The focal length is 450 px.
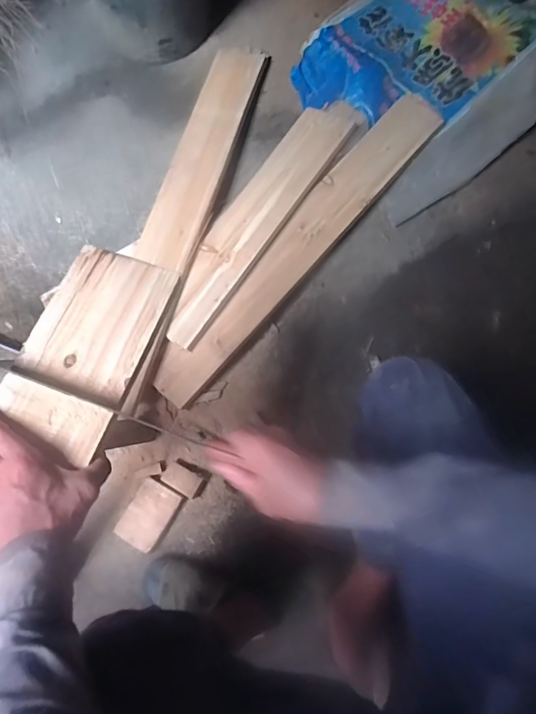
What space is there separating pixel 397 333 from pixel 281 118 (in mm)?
609

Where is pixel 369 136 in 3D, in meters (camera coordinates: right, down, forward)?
(0.238, -0.514, 1.050)

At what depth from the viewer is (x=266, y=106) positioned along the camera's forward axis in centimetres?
111.6

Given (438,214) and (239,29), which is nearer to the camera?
(438,214)

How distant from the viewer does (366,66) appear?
1.088 meters

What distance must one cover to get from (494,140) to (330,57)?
450mm

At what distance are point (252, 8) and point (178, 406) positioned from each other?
107.2 cm

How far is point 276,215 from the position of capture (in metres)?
0.983

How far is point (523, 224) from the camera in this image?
101.9 centimetres

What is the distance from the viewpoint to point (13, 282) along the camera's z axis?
1.020m

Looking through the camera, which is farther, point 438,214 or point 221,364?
point 438,214

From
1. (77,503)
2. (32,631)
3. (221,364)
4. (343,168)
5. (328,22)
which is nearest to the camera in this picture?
(32,631)

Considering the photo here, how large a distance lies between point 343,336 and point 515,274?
45.8cm

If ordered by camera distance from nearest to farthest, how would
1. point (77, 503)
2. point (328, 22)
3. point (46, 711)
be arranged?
point (46, 711)
point (77, 503)
point (328, 22)

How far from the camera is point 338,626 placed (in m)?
0.704

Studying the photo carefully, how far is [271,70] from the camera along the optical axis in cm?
112.5

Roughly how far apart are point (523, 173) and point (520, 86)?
0.678ft

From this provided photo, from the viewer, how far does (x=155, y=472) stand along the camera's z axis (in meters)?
0.902

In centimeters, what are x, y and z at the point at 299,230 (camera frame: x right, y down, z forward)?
(6.9, -28.1, 99.7)

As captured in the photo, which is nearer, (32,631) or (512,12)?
(32,631)

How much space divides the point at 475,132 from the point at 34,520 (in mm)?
1132

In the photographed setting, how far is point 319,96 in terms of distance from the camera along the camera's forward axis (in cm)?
111.6

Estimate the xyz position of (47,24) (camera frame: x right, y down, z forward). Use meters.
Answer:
(-0.567, -0.855, 1.160)
